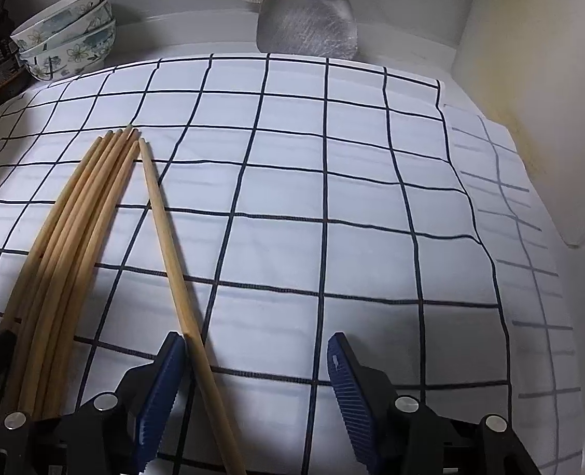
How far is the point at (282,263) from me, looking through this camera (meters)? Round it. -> Roughly 0.15 m from the viewpoint.
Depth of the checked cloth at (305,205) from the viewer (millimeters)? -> Its depth is about 166 mm.
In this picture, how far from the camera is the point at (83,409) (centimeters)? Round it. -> That's 6 cm.
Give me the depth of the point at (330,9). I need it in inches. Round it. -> The point at (330,9) sits about 9 in away.
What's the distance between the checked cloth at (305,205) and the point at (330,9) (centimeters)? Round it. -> The distance is about 20 cm.
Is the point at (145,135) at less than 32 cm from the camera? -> Yes.
